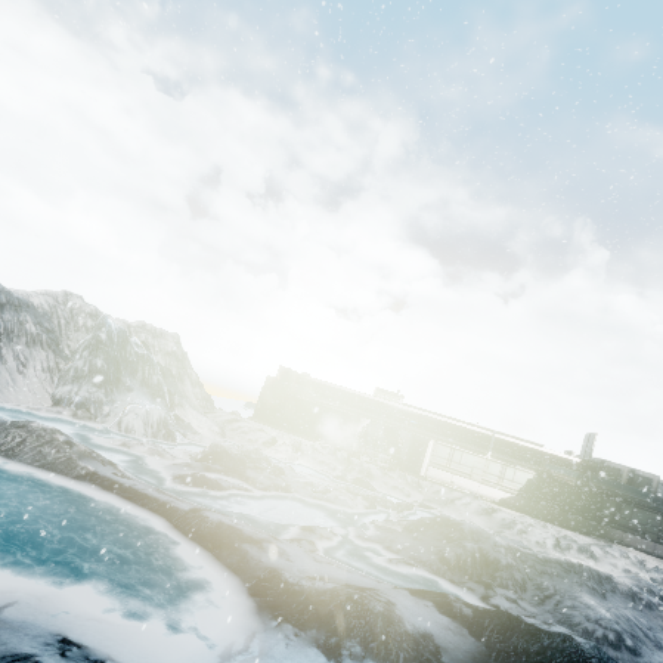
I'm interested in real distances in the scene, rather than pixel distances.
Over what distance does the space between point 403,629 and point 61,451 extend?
11921 mm

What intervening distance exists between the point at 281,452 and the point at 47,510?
1816cm

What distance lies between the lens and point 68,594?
8.23 metres

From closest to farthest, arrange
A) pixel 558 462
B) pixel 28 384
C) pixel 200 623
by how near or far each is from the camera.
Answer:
pixel 200 623, pixel 28 384, pixel 558 462

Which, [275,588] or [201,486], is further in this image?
[201,486]

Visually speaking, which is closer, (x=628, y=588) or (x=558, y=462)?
(x=628, y=588)

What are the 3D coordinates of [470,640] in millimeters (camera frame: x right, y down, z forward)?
(3067, 6866, 9946)

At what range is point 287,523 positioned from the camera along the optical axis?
16850 millimetres

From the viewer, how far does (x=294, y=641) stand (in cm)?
845

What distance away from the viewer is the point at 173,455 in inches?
821

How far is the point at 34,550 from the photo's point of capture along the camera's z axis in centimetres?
976

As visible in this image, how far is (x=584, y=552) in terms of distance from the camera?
82.5ft

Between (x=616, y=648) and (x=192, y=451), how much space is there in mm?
19785

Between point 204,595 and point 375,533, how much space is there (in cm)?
984

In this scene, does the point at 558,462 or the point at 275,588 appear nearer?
the point at 275,588

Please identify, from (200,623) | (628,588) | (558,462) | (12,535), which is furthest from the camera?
(558,462)

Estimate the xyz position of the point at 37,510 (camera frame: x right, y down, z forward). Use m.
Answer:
(-7.48, 4.61, 11.78)

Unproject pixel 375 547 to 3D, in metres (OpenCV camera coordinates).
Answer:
(1.60, 7.89, 16.57)

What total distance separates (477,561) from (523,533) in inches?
467

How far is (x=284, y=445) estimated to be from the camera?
100 feet

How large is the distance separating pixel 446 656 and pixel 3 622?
7.91 metres

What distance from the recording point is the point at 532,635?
10121 millimetres

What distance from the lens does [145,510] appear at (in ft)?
43.4
